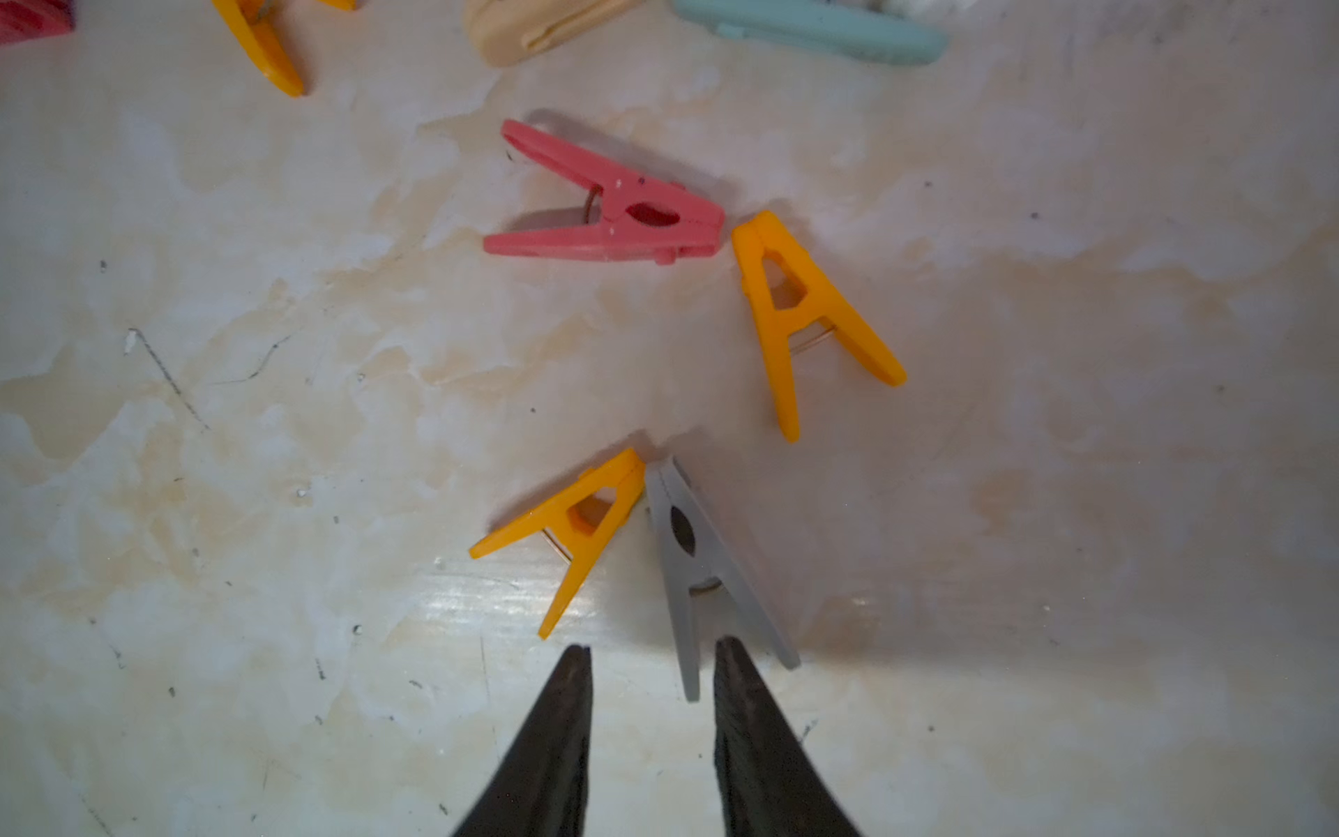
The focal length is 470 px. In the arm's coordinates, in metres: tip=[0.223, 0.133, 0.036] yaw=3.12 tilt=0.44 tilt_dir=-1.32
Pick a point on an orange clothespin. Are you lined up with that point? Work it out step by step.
Orange clothespin: at (760, 239)
Spot straight below the gripper: (674, 608)
Error right in the picture ≈ 0.020 m
Error up in the picture ≈ 0.087 m
Picture right, in the arm's axes = (cos(yaw), sin(yaw)) = (cos(3.12), sin(3.12)) = (-1.000, 0.022)
Picture up, in the arm's axes = (-sin(yaw), cos(yaw)) = (-0.022, -1.000)
Move = error right × picture right + error up × picture up = 0.020 × (-1.000, 0.022) + 0.087 × (-0.022, -1.000) = (-0.022, -0.087) m
Target = tip + move = (0.223, 0.133) + (-0.022, -0.087) = (0.201, 0.046) m
Length of the move = √((-0.022)² + (-0.087)²) = 0.090 m
Lined up (within 0.02 m)? 0.090 ≥ 0.02, so no
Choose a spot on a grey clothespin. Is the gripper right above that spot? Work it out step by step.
Grey clothespin: at (699, 565)
Spot straight below the gripper: (674, 608)
Error right in the picture ≈ 0.007 m
Error up in the picture ≈ 0.012 m
Picture right, in the arm's axes = (cos(yaw), sin(yaw)) = (cos(3.12), sin(3.12)) = (-1.000, 0.022)
Picture up, in the arm's axes = (-sin(yaw), cos(yaw)) = (-0.022, -1.000)
Move = error right × picture right + error up × picture up = 0.007 × (-1.000, 0.022) + 0.012 × (-0.022, -1.000) = (-0.007, -0.012) m
Target = tip + move = (0.223, 0.133) + (-0.007, -0.012) = (0.216, 0.121) m
Length of the move = √((-0.007)² + (-0.012)²) = 0.014 m
Lined up (within 0.02 m)? 0.014 < 0.02, so yes
